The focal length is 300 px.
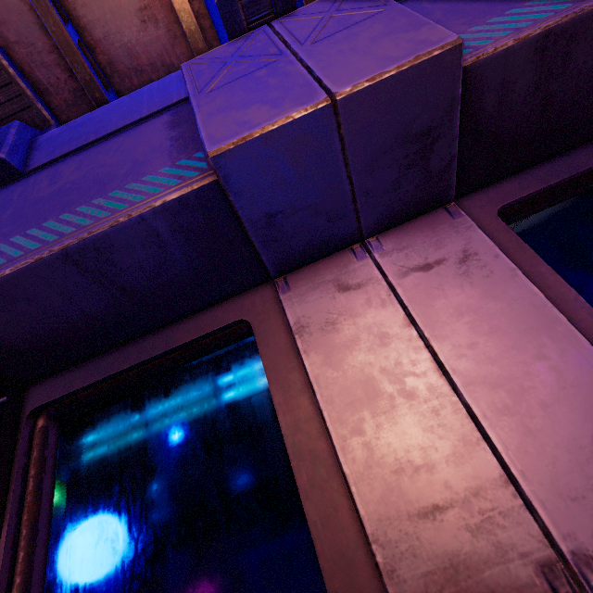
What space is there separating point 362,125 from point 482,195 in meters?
0.79

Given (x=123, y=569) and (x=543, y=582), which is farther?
(x=123, y=569)

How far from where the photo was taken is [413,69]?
3.04 ft

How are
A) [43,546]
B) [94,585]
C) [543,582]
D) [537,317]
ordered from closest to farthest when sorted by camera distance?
[543,582] < [537,317] < [94,585] < [43,546]

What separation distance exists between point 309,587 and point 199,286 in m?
1.23

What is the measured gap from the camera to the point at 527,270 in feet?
3.92

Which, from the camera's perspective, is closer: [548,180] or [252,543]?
[252,543]

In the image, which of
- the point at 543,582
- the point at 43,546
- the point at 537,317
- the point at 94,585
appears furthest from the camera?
the point at 43,546

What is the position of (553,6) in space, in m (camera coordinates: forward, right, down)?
(1.10, 0.95, -1.07)

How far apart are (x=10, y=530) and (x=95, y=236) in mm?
1257

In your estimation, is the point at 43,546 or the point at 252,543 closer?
the point at 252,543

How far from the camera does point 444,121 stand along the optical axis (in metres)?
1.06

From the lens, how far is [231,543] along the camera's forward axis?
1149 millimetres

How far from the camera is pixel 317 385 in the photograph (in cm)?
106

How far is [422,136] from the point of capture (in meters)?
1.07

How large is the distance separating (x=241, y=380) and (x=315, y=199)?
3.00 feet

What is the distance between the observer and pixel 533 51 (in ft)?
3.59

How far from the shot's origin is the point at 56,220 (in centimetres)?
122

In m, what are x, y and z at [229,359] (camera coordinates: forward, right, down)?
(1.53, -0.35, 0.32)

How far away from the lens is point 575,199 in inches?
58.4

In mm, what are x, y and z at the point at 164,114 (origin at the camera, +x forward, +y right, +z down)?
(1435, -639, -881)

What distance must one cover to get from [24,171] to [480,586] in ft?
7.75

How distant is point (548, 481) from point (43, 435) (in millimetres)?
2068
